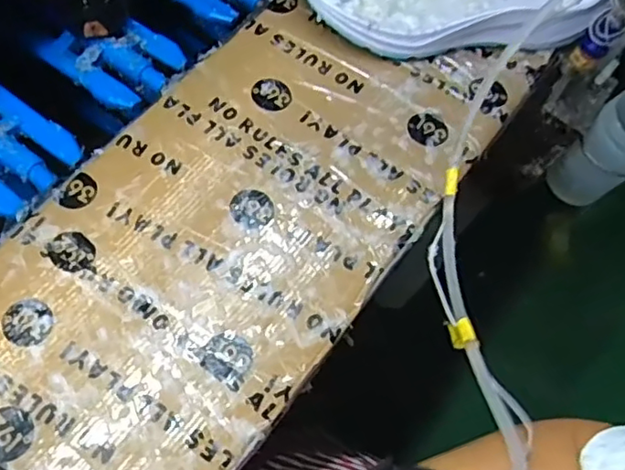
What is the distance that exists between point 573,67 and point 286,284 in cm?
35.9

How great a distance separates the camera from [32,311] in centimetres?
38.9

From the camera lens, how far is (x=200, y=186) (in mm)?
457

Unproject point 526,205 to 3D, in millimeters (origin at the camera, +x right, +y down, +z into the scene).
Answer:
(456, -60, 1370)

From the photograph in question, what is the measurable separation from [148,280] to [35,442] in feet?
0.433

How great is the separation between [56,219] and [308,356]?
0.692 feet

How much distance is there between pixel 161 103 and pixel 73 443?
276 millimetres

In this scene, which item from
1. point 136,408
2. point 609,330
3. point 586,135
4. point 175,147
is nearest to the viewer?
point 136,408

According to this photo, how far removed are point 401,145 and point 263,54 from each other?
0.144 m

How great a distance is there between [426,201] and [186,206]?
0.189 m

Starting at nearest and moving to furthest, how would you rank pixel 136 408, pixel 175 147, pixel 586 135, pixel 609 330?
pixel 136 408 < pixel 175 147 < pixel 586 135 < pixel 609 330

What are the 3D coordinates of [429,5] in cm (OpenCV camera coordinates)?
(10.0, -20.4, 56.3)

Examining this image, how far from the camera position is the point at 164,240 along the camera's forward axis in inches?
17.02

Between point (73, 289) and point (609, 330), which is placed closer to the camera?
point (73, 289)

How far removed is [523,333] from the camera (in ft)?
5.129

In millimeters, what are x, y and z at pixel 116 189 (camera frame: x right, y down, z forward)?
(-152, -35, 443)

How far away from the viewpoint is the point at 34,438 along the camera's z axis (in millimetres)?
354

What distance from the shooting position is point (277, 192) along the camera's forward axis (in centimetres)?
46.8

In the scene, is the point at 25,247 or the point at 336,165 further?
the point at 336,165

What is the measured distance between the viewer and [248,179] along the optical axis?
468 millimetres

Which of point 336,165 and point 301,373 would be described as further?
point 336,165

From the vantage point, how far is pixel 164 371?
0.387m

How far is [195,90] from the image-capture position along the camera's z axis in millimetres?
498
